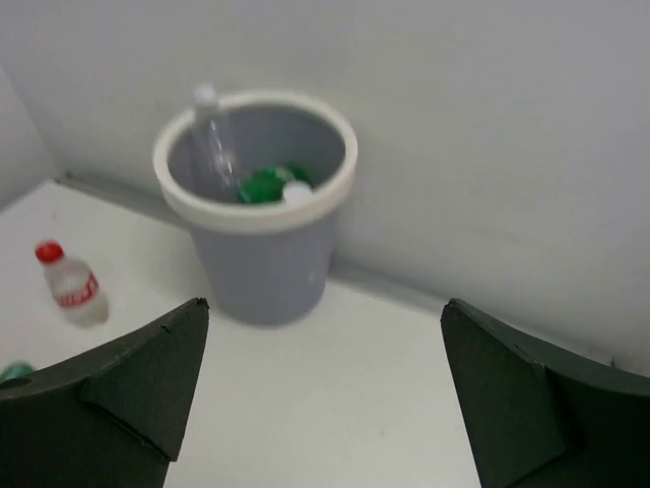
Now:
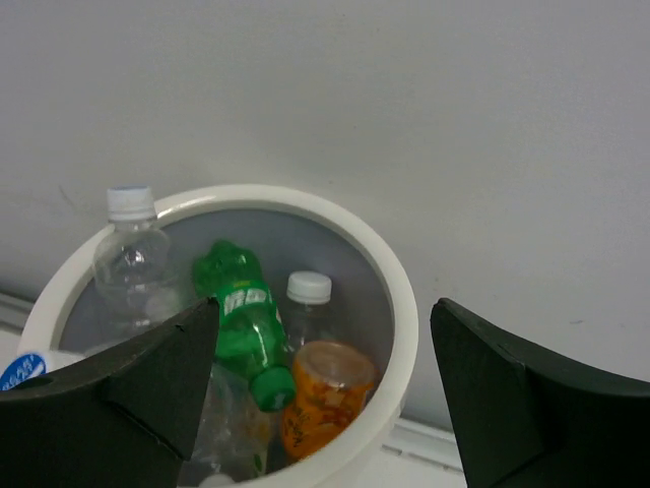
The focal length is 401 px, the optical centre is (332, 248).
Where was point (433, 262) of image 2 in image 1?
[386, 150]
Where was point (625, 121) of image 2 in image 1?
[481, 54]
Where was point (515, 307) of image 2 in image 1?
[439, 183]
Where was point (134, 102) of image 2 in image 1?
[210, 40]
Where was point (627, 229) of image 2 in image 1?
[494, 124]
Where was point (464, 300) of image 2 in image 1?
[407, 178]
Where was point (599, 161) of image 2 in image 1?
[472, 78]
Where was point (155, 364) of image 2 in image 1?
on the gripper
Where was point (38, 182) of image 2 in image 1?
[143, 95]
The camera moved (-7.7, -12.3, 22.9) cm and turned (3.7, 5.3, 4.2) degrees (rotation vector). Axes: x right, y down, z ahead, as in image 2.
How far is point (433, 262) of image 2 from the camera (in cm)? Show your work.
Same point in image 1: (386, 150)
Lens distortion: small
With the camera's turn undone = (386, 150) rotated by (-3.7, -5.3, -4.2) degrees = (342, 175)
Shift in x = 342 - 433 = -91 px
Pixels from centre = 342 - 332 = 10 px
Depth = (focal length * move right - pixels from centre * move ahead) / shift = (401 * (-7.7) - 10 * 22.9) / (-91) = (-3087.7 - 229) / (-91) = -3316.7 / (-91) = 36.4 cm
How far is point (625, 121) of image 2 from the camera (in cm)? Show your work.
Same point in image 1: (481, 54)
Lens distortion: small
With the camera's turn undone = (481, 54) rotated by (-3.7, -5.3, -4.2) degrees = (424, 81)
Shift in x = 424 - 625 = -201 px
Pixels from centre = 424 - 332 = 92 px
Depth = (focal length * move right - pixels from centre * move ahead) / shift = (401 * (-7.7) - 92 * 22.9) / (-201) = (-3087.7 - 2106.8) / (-201) = -5194.5 / (-201) = 25.8 cm
